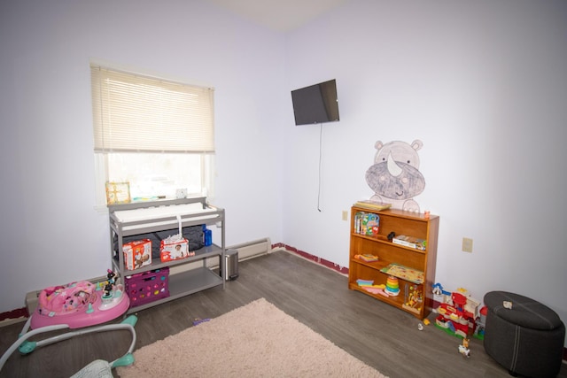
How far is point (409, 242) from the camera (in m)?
2.402
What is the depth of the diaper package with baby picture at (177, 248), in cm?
247.9
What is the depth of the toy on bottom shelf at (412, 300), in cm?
243.0
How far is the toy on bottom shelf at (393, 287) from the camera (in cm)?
255.9
